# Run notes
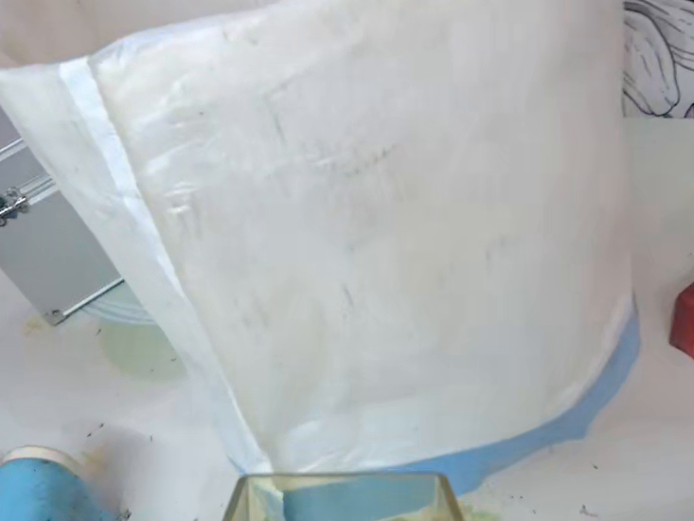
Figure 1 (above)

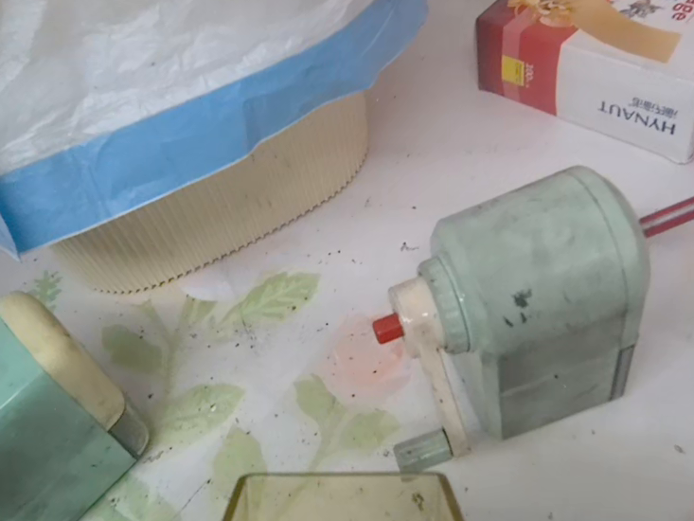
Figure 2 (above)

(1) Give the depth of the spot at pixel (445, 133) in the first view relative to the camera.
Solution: 0.203 meters from the camera.
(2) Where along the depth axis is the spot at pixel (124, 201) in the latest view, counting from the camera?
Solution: Looks like 0.224 meters.
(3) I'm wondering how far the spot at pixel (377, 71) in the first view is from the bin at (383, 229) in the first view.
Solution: My estimate is 0.050 meters.
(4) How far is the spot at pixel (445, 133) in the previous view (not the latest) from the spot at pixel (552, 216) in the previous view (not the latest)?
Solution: Roughly 0.053 meters.
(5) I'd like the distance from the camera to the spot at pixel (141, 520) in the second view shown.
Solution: 0.266 meters.
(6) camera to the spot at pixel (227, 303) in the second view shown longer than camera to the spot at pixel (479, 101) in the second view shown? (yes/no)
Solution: No
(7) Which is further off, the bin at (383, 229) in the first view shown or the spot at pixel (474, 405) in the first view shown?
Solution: The spot at pixel (474, 405) in the first view shown is the more distant one.
